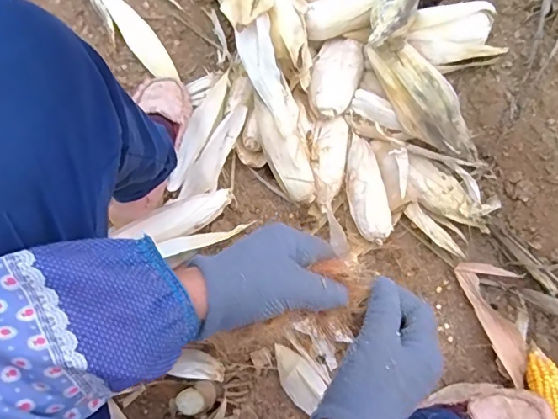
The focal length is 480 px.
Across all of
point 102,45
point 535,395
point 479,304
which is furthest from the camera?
point 102,45

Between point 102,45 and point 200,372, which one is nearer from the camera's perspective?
point 200,372

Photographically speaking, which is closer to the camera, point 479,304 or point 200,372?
point 200,372

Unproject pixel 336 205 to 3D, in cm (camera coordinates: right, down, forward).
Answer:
(9.3, -0.6, 77.0)

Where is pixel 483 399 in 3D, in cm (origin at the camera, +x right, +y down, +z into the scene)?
(26.8, 24.9, 61.8)

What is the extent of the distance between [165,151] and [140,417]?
1.121ft

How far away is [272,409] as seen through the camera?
63.7 centimetres

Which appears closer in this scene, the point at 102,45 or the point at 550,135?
the point at 550,135

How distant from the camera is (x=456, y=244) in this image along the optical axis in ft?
2.461

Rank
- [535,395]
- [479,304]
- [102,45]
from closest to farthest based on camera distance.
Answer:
1. [535,395]
2. [479,304]
3. [102,45]

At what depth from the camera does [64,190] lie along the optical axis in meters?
0.312

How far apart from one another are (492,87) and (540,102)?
0.261 feet

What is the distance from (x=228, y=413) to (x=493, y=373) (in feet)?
1.279

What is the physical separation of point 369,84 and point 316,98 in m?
0.116

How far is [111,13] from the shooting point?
0.784 m

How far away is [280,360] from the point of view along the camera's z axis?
0.654m

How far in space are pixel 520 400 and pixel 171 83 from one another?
66.1cm

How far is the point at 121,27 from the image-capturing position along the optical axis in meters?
0.784

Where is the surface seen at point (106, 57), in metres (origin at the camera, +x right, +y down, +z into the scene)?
(-0.275, -0.243, 0.787)

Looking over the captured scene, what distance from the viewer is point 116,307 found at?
0.917 feet

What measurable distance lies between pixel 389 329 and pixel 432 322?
0.117ft

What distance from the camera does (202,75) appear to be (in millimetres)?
797

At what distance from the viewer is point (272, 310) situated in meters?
0.322
